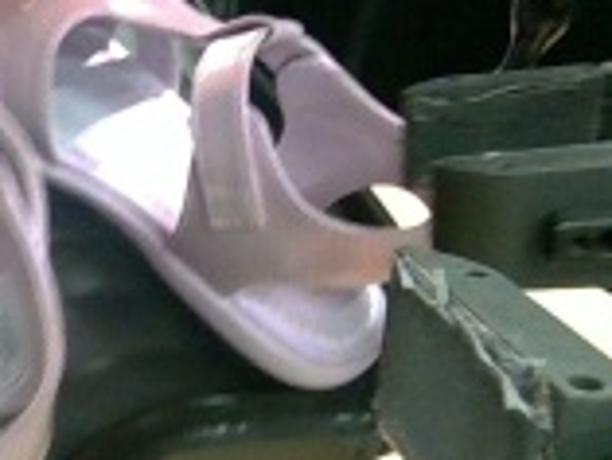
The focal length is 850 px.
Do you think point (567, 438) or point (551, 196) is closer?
point (567, 438)

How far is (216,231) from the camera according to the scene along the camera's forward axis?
0.682ft

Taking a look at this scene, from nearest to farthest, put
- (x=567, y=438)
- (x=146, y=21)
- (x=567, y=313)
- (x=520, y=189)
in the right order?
(x=567, y=438) < (x=520, y=189) < (x=146, y=21) < (x=567, y=313)

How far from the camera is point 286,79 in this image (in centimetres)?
22.2

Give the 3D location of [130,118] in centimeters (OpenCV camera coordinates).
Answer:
(-5.1, -3.2, 24.6)

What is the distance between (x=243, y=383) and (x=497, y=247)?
90mm

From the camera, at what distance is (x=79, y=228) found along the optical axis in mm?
233

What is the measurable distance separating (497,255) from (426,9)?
1261mm

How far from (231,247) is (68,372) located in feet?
0.166

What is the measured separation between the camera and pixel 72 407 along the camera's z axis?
0.194 meters

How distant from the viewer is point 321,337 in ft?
0.742

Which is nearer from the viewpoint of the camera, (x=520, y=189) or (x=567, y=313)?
(x=520, y=189)

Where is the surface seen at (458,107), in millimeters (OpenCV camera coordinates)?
(31, -26, 199)

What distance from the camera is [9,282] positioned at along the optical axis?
0.140 metres

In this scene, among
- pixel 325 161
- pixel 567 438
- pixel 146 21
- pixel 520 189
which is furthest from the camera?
pixel 325 161

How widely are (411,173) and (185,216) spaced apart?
0.054 m

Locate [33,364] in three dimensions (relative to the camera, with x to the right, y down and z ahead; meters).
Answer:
(-0.043, 0.021, 0.130)

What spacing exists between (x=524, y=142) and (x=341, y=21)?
1283 mm

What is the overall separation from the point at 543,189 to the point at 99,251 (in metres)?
0.124

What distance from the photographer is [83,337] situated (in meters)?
0.210

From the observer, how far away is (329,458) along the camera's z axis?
236 millimetres

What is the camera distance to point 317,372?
0.729 ft
